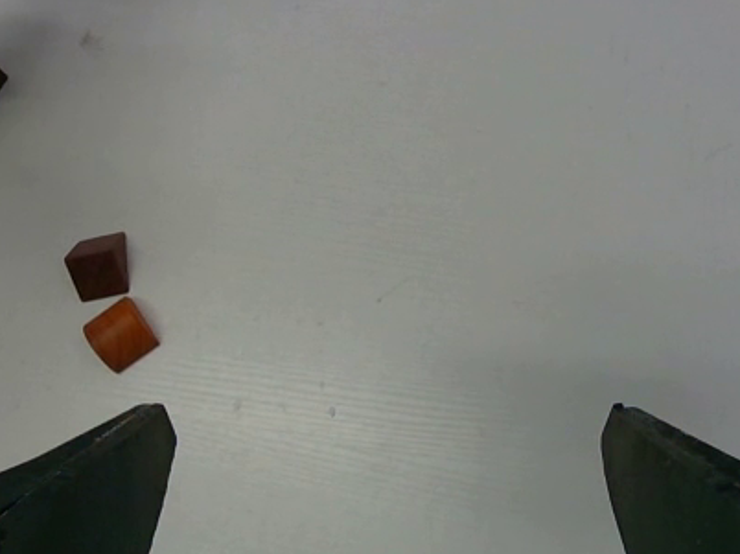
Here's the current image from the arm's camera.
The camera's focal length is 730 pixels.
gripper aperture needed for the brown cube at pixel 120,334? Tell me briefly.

Close to 0.032 meters.

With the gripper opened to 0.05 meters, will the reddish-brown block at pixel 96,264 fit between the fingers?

Yep.

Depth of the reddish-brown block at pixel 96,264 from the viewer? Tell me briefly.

Looks like 0.412 meters.

